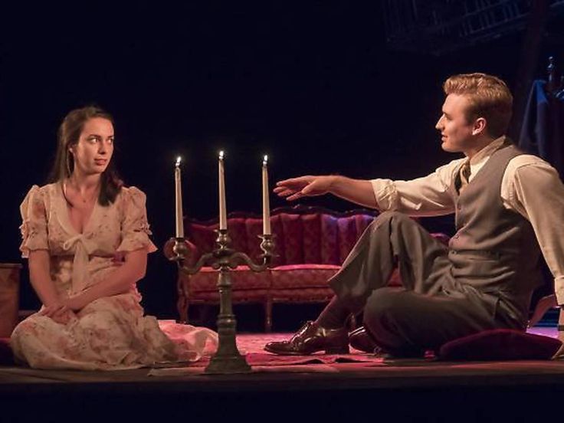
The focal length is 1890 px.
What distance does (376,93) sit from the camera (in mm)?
15805

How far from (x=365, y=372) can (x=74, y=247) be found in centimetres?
189

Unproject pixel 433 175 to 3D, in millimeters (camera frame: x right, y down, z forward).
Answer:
(571, -137, 7113)

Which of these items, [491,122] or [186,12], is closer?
[491,122]

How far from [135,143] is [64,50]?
3.46 ft

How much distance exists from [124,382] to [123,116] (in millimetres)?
10075

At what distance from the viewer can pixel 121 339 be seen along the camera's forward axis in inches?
255

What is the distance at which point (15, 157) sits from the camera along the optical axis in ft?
46.9

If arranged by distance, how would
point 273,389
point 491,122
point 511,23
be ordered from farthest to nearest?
point 511,23
point 491,122
point 273,389

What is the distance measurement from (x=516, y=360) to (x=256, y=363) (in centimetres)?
86

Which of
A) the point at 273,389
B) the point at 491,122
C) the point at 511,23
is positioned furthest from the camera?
the point at 511,23

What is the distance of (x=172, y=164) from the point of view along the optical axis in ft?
49.8

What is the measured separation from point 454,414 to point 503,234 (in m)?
1.49

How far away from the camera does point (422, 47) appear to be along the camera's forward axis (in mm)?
14414

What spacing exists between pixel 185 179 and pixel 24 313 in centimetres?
587

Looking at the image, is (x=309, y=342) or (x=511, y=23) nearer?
(x=309, y=342)

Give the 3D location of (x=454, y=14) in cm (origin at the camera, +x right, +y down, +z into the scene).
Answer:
(126, -143, 1375)

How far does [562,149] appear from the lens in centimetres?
1180

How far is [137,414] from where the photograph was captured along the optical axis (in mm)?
4875

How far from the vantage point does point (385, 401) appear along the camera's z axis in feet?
16.0

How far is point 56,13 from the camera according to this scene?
1440 cm

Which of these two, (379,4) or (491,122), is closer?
(491,122)

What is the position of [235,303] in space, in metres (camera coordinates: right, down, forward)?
(-0.35, 0.68, 14.06)
